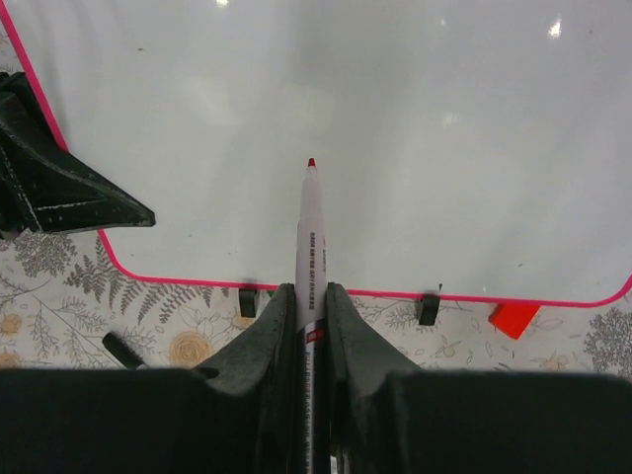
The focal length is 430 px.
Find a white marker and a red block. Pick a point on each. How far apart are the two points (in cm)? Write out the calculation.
White marker: pixel (310, 276), depth ≈ 13.0 cm
Red block: pixel (511, 318), depth ≈ 36.4 cm
Difference in the image plane ≈ 17.9 cm
Depth difference = 36.4 − 13.0 = 23.4 cm
Distance = √(difference in the image plane² + depth difference²) = √(17.9² + 23.4²) = 29.5 cm
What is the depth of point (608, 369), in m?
0.367
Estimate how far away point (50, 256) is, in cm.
40.0
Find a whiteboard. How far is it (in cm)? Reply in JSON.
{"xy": [508, 125], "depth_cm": 25.0}
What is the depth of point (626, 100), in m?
0.235
